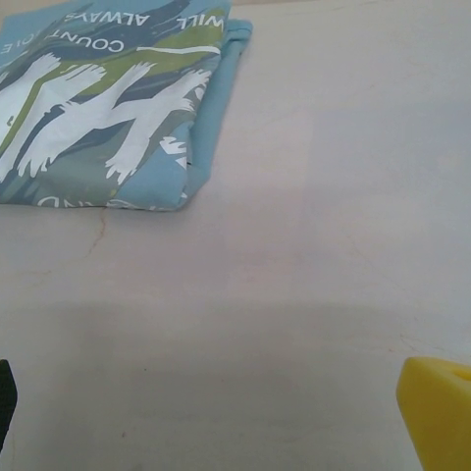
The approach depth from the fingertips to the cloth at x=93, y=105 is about 6.7 inches.
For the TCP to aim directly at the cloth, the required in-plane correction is 2.6 inches left and 1.7 inches up.
